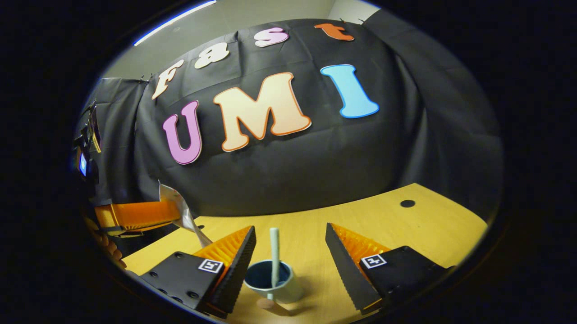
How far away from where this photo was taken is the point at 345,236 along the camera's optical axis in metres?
0.109

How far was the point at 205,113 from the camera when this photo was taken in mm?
517

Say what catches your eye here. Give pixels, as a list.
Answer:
- cup (288, 290)
- worktop (405, 234)

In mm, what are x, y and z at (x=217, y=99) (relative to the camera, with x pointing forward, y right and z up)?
(504, -305, 322)

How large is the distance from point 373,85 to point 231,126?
0.601 metres

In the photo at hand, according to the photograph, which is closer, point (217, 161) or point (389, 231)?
point (389, 231)

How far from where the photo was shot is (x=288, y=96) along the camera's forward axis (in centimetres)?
48.5

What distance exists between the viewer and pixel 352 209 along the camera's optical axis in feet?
1.448

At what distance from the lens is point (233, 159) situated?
543 millimetres

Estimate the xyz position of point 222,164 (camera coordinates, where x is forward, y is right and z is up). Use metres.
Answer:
(0.551, -0.273, 0.009)

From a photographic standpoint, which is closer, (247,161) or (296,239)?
(296,239)

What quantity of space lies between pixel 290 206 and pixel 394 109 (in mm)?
618

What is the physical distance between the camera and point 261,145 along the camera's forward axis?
523 millimetres

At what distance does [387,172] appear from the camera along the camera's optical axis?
18.75 inches

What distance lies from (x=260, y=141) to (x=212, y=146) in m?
0.214

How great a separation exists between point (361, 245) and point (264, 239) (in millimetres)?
375

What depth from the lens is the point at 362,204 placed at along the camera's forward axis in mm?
446

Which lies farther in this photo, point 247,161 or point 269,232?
point 247,161
